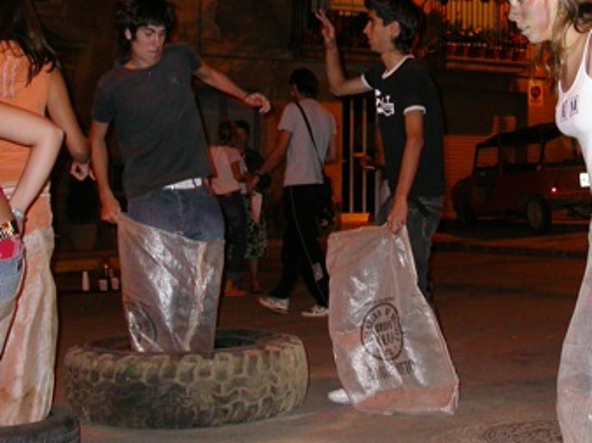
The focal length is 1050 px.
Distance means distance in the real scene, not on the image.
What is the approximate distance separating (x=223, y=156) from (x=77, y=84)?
1032cm

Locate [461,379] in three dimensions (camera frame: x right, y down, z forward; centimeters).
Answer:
(94, 90, 598)

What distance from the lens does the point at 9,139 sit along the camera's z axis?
338 centimetres

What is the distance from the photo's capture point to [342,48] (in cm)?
2305

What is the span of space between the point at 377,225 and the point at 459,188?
1672cm

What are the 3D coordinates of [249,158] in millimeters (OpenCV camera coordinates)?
(-490, -670, 11164)

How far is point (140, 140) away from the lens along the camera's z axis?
5.29 meters

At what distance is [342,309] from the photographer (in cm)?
519

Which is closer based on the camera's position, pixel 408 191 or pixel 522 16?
pixel 522 16

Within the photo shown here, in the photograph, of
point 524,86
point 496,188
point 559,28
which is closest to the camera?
point 559,28

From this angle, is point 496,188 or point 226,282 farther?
point 496,188

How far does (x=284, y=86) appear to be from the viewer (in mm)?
22263

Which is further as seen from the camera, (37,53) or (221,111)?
(221,111)

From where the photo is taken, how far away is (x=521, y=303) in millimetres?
9312

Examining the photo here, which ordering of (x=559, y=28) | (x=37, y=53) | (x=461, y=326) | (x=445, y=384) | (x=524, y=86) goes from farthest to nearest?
(x=524, y=86)
(x=461, y=326)
(x=445, y=384)
(x=37, y=53)
(x=559, y=28)

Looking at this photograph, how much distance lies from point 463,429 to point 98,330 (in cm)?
409

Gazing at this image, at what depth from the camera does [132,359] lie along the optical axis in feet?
15.8

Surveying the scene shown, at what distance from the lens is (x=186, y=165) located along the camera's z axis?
527cm

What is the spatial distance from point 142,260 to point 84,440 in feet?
2.99

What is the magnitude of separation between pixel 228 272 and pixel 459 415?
18.1 ft

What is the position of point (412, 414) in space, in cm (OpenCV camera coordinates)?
(56, 93, 506)

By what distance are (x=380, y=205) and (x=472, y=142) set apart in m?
19.7

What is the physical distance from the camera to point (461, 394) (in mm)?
5527
